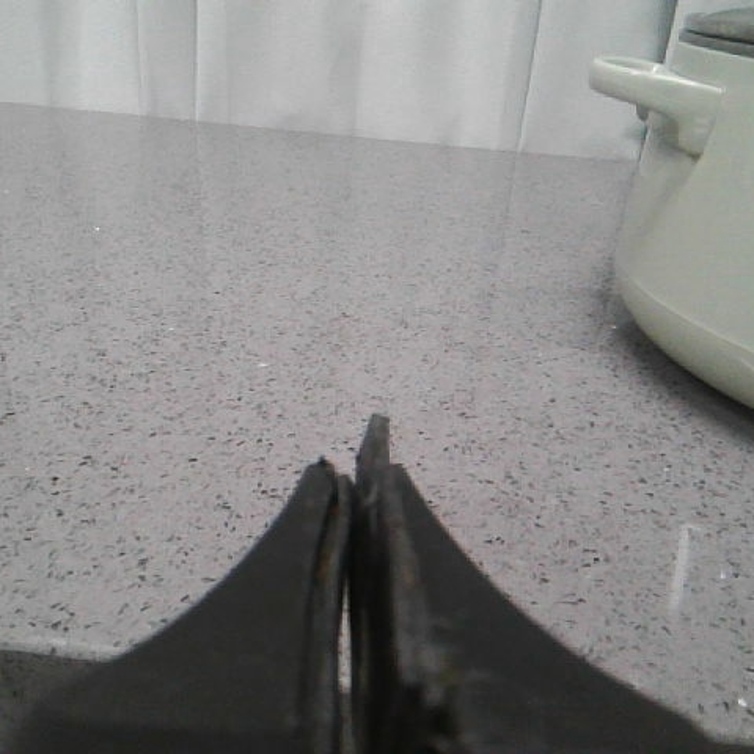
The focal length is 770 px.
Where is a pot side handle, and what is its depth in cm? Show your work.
Position in the image: (687, 102)
Edges: (589, 74), (711, 123)
Size in the image = √((711 − 589)² + (123 − 74)²) = 131 px
Physical size ≈ 5.2 cm
Depth = focal length × physical size / size in the image = 770 × 5.2 / 131 = 30.6 cm
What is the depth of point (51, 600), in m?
0.201
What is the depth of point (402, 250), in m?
0.469
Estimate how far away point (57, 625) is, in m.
0.194
